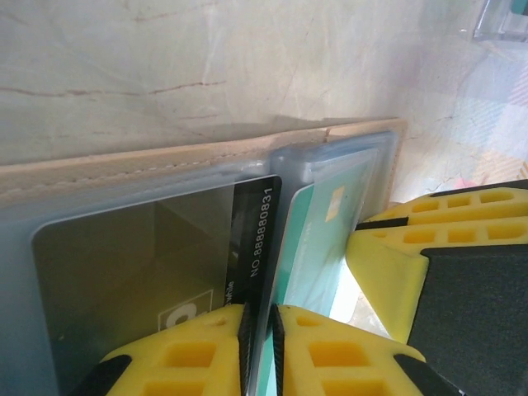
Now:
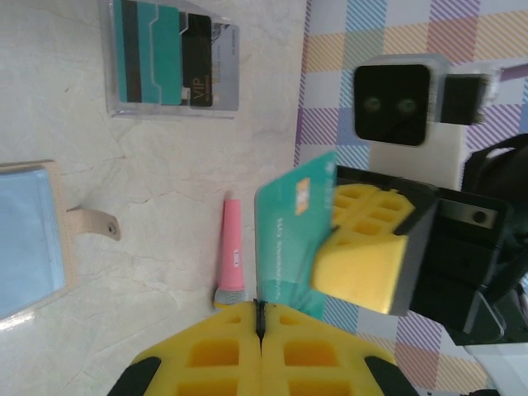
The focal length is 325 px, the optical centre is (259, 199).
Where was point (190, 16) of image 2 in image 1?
out of view
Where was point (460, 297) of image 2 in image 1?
moved
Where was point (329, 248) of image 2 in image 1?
moved
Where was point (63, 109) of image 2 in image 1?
[444, 15]
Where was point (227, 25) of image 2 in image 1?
out of view
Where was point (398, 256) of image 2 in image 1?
moved
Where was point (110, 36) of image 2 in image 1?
out of view
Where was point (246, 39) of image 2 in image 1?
out of view
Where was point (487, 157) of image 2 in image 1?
moved
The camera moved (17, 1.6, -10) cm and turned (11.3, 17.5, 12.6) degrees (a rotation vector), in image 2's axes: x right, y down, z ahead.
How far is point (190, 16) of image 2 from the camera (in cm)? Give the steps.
Match in image 1: out of view, so can't triangulate
Depth: about 30.2 cm
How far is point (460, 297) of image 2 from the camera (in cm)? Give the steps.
Match in image 1: it moved, so can't triangulate
Depth: about 15.8 cm
